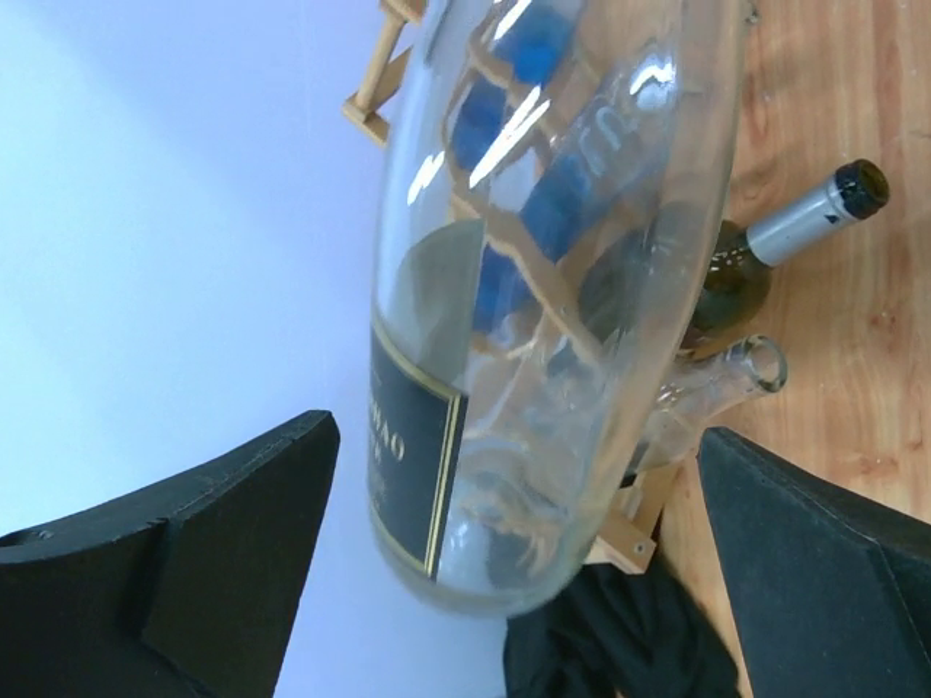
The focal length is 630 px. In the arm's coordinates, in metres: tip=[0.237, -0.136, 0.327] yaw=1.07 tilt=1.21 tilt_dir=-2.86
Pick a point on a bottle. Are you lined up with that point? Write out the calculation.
Bottle: at (562, 137)
Going straight down, the gripper lands at: (517, 433)
Gap right in the picture: about 0.023 m
Gap up in the picture: about 0.064 m
Picture right, in the arm's axes = (cos(yaw), sin(yaw)) = (cos(1.07), sin(1.07)) = (0.480, 0.877)
Picture up, in the arm's axes = (-sin(yaw), cos(yaw)) = (-0.877, 0.480)
Move = gap right * picture right + gap up * picture up = 0.023 * (0.480, 0.877) + 0.064 * (-0.877, 0.480) = (-0.045, 0.051) m
Target = tip + move = (0.237, -0.136) + (-0.045, 0.051) = (0.192, -0.085) m
Length of the move = sqrt((-0.045)^2 + 0.051^2) = 0.068 m
Lined up (within 0.02 m)? 0.068 >= 0.02, so no
